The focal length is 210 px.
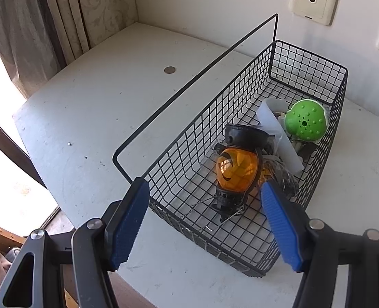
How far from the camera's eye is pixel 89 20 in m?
0.446

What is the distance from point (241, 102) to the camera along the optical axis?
34.2 centimetres

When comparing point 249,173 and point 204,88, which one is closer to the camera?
point 249,173

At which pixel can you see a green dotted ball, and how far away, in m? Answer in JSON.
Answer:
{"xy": [304, 121], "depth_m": 0.271}

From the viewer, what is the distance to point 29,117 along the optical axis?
398 millimetres

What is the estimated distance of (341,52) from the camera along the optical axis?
0.961 feet

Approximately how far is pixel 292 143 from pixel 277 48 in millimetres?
228

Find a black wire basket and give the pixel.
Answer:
[306, 70]

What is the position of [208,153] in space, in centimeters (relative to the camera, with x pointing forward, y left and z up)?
(31.6, -2.9, 0.0)

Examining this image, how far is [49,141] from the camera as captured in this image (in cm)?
35.4

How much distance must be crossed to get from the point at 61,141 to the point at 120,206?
343mm

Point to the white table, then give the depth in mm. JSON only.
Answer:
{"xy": [94, 114], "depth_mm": 378}

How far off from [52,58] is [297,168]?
626 mm

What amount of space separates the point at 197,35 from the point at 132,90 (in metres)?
0.245

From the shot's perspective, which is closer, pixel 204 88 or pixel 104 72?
pixel 204 88

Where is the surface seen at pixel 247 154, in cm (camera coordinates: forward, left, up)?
(23.5, -6.7, -0.1)

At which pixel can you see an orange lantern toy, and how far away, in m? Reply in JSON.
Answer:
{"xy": [235, 170], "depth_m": 0.235}

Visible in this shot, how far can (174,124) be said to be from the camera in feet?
1.150

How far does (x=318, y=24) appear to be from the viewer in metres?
0.284

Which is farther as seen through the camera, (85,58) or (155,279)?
(85,58)

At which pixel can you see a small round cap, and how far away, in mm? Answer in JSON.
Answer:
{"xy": [170, 70], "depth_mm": 426}

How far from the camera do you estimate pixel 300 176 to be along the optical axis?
0.280 metres
